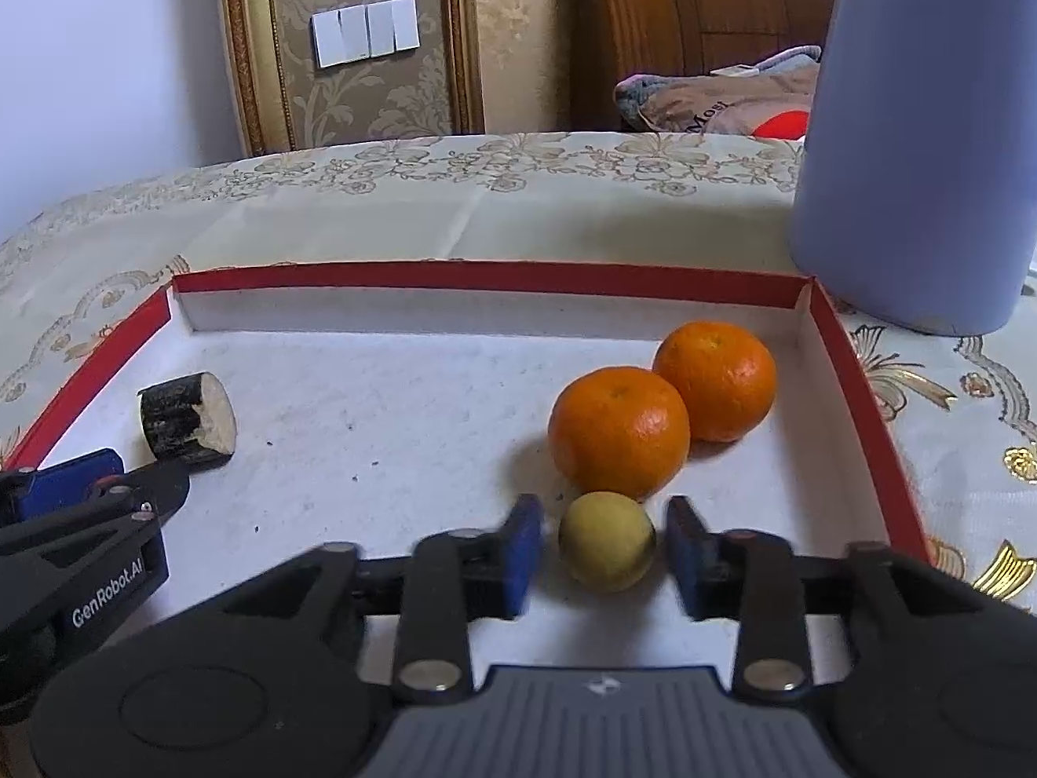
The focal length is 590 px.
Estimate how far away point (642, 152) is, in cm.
46.9
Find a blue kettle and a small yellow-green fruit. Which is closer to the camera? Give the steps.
Blue kettle: at (930, 180), depth ~ 23.7 cm
Small yellow-green fruit: at (607, 538), depth ~ 15.0 cm
Depths: 15.0 < 23.7
Answer: small yellow-green fruit
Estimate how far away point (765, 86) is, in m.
1.05
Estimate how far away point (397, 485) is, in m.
0.19
